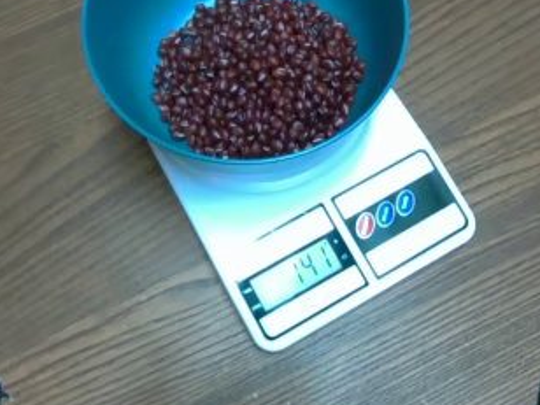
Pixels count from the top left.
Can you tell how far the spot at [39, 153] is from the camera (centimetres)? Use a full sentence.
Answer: The range from the camera to the spot at [39, 153] is 37.7 centimetres.
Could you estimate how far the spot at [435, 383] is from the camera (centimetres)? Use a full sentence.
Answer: The estimated depth of the spot at [435, 383] from the camera is 33.5 centimetres.
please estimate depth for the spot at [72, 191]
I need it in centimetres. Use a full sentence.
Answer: Seen from the camera, the spot at [72, 191] lies at a depth of 36.9 centimetres.
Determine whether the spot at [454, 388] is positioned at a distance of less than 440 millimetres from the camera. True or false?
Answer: True.
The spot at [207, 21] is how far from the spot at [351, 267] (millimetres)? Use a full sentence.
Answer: The segment joining the spot at [351, 267] and the spot at [207, 21] has a length of 174 millimetres.
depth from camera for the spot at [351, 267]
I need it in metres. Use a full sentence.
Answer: Looking through the camera, the spot at [351, 267] is about 0.338 metres away.
